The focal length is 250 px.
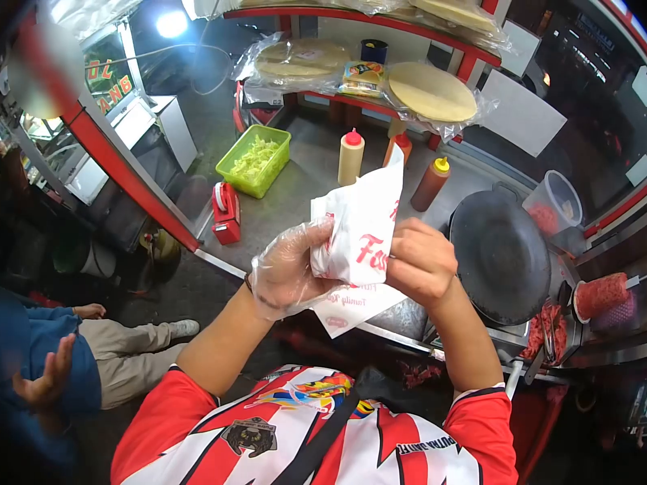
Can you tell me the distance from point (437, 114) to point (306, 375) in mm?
631

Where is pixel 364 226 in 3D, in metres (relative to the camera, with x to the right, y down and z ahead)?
(0.033, -0.013, 0.200)

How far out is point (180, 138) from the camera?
154.4cm

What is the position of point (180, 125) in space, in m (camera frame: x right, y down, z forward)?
(-1.068, -0.877, 1.479)

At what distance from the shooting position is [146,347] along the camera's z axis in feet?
3.508

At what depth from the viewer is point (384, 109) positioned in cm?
49.9

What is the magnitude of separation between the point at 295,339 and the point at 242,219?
60.2 centimetres

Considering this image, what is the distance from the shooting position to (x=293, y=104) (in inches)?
33.59

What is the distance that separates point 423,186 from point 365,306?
34.4 centimetres

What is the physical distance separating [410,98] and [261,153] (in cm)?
47.6

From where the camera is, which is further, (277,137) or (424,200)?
(277,137)

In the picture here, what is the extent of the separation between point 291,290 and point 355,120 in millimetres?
737

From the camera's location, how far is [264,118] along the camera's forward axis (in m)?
1.146

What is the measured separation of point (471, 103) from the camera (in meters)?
0.440

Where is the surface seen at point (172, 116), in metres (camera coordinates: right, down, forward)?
(-1.076, -0.899, 1.355)

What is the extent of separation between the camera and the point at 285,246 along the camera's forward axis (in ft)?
0.858

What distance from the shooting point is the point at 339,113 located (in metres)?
0.799

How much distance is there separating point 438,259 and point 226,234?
0.534 meters

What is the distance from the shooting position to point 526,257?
0.478 metres

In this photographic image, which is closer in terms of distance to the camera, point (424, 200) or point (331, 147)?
point (424, 200)
